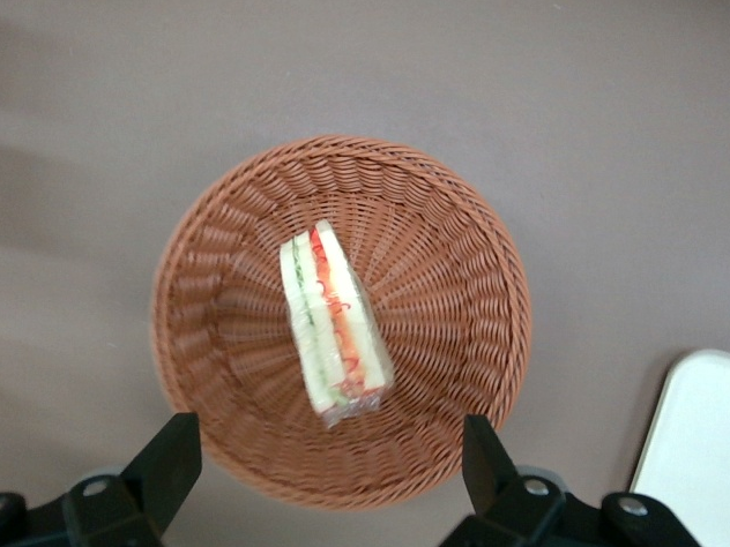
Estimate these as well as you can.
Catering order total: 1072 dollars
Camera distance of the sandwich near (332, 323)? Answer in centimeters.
Approx. 29.1 cm

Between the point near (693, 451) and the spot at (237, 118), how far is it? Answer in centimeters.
Approx. 50.6 cm

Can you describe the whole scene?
A round reddish-brown wicker basket sits on a plain grey surface with a wrapped sandwich inside it. Two black gripper fingers reach in from the bottom corners. Part of a white object with a rounded corner shows at the lower right.

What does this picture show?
It shows a wrapped sandwich lying in a round woven basket on a grey surface, seen from above with black gripper fingers at the bottom.

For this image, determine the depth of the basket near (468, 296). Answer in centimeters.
Approx. 38.5 cm

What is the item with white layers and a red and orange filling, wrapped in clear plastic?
A wrapped sandwich

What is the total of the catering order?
The catering order total is 1072 dollars.

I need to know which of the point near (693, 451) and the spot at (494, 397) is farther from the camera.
The point near (693, 451)

